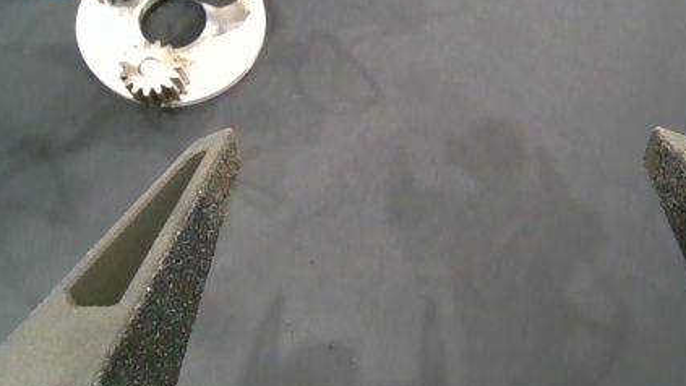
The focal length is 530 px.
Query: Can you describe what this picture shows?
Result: Two gripper fingers reach over a grey surface with soft shadows, and a pale round plate carrying a small toothed gear lies at the top left.
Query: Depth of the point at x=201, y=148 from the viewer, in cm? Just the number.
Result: 11.6
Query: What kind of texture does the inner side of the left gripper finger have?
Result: It has a rough, speckled texture with many tiny grains of different colours.
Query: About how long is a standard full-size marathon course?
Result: A marathon course is about 42.2 kilometres long.
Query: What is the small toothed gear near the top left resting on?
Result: The gear is on a pale, round plate with a hole in its middle.
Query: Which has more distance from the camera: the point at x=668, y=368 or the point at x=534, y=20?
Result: point at x=534, y=20
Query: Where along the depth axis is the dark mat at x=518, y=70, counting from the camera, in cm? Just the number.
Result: 41.4
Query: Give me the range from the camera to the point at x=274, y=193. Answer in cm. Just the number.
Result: 38.7
